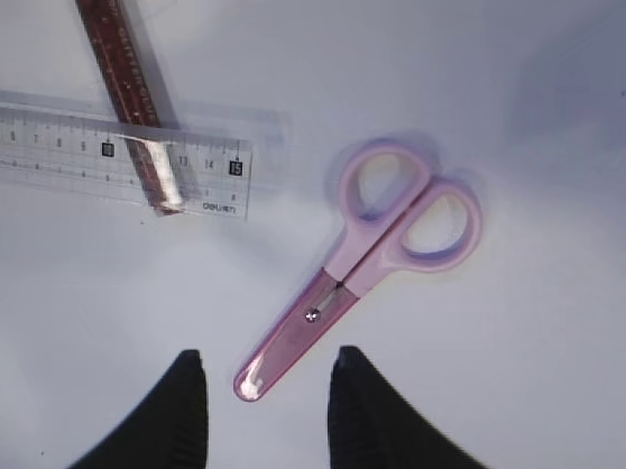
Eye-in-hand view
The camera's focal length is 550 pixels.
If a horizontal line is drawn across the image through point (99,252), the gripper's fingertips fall below it.
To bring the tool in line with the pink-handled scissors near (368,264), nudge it right.
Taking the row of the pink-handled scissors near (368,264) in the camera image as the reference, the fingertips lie below it.
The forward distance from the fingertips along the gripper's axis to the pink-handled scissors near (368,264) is 3.2 inches.
